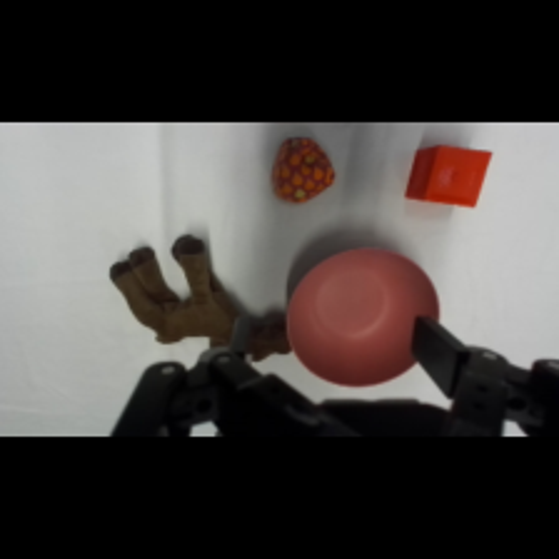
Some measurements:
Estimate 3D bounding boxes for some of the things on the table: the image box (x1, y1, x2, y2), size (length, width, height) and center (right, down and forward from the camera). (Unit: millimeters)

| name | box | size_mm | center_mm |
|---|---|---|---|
| red patterned toy strawberry | [272, 137, 334, 202] | [65, 63, 58] | [23, -122, 338] |
| red block | [407, 147, 492, 207] | [64, 57, 53] | [182, -114, 341] |

